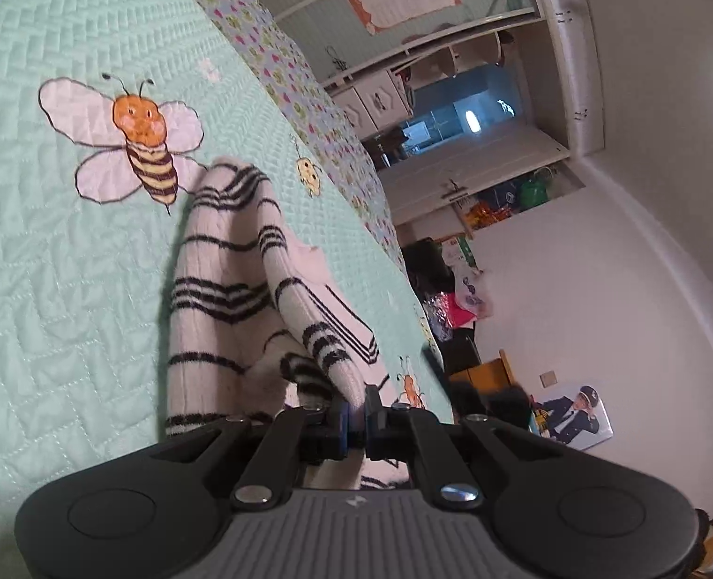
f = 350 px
The mint green quilted bedspread at <56, 281> has a depth from the camera of 12.2 cm.
As far as I can tell, the spot at pixel <58, 374> is 10.7 cm from the camera.
Between the spot at pixel <120, 54> and the spot at pixel <553, 245>, the one that lies farther from the camera is the spot at pixel <553, 245>.
The distance between the lens and the spot at pixel <495, 280> is 224.4 cm.
As for the spot at pixel <150, 63> and the spot at pixel <144, 334>, the farther away is the spot at pixel <150, 63>.
